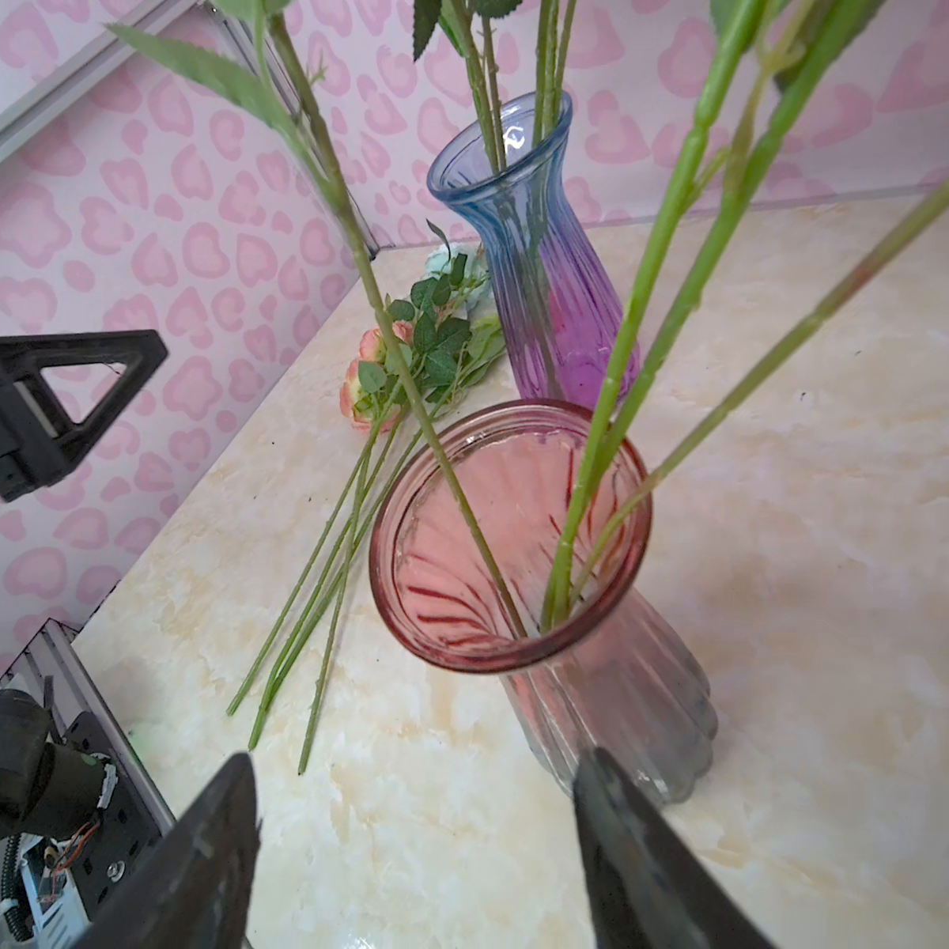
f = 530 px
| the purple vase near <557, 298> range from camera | 15.5 inches |
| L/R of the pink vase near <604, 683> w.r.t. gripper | right |
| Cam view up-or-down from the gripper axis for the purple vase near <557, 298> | up |
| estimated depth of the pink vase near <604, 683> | 8.2 inches |
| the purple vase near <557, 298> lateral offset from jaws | right: 4.4 inches |
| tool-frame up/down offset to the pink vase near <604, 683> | down: 2.9 inches |
